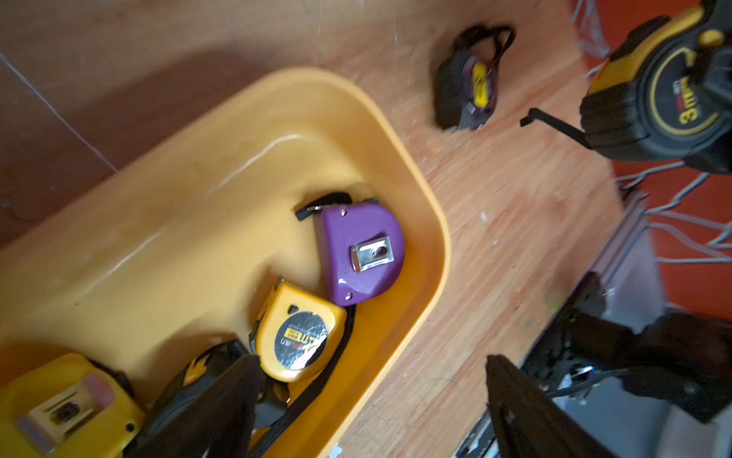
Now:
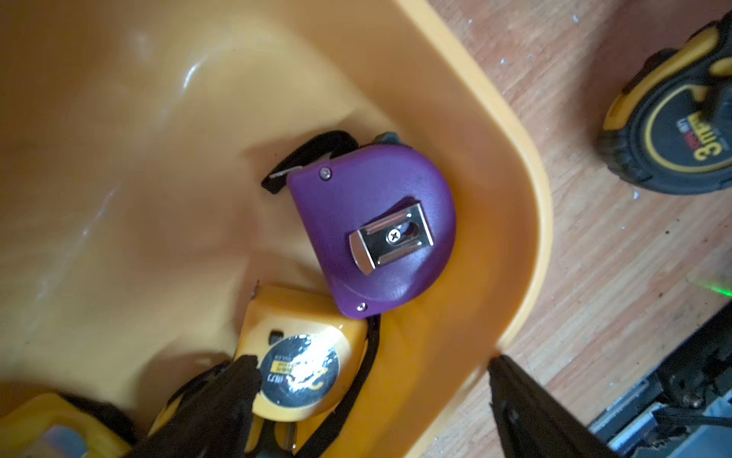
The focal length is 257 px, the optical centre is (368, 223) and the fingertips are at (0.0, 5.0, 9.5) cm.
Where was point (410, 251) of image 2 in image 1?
[381, 263]
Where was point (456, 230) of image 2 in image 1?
[405, 256]
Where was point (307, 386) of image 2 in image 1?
[303, 352]
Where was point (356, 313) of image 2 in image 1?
[344, 301]
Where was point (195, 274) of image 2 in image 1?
[230, 268]
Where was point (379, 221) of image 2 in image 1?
[368, 242]
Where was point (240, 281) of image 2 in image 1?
[260, 277]
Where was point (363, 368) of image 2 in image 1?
[341, 344]
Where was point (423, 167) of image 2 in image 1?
[391, 218]
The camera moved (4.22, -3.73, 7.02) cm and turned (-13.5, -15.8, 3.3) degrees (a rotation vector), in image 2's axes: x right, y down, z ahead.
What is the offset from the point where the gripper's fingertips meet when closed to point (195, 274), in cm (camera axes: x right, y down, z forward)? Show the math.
Match in image 1: (230, 268)
Lens distortion: small
Corrected for the turn = (230, 268) rotated by (13.5, 15.8, -3.3) degrees = (314, 210)
Disparity in x = 314 − 195 = 119 px
Pixels from centre = 314 − 368 = -54 px
Depth = (focal length × move right − pixels from centre × move ahead) ÷ disparity = (257 × 4.22 − (-54) × 7.02) ÷ 119 = (1084.54 − (-379.08)) ÷ 119 = 1463.62 ÷ 119 = 12.3 cm
Right of the camera = (x − centre x) × depth ÷ focal length = (195 − 368) × 12.3 ÷ 257 = -8.3 cm
Down from the camera = (y − centre y) × depth ÷ focal length = (274 − 223) × 12.3 ÷ 257 = 2.4 cm
From the fingertips = (right, down, depth) − fingertips = (-8.3, 2.4, 12.3) − (0.0, 5.0, 9.5) = (-8.3, -2.6, 2.8) cm
Between the fingers? no
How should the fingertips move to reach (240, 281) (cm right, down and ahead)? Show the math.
Match in image 1: (260, 277)
Lens distortion: small
Corrected for the turn = (260, 277) rotated by (13.5, 15.8, -3.3) degrees = (339, 217)
Disparity in x = 339 − 240 = 99 px
Pixels from centre = 339 − 368 = -29 px
Depth = (focal length × move right − pixels from centre × move ahead) ÷ disparity = (257 × 4.22 − (-29) × 7.02) ÷ 99 = (1084.54 − (-203.58)) ÷ 99 = 1288.12 ÷ 99 = 13.0 cm
Right of the camera ≈ -6.4 cm
Down from the camera ≈ 2.7 cm
From the fingertips = (right, down, depth) − fingertips = (-6.4, 2.7, 13.0) − (0.0, 5.0, 9.5) = (-6.4, -2.3, 3.5) cm
Between the fingers? no
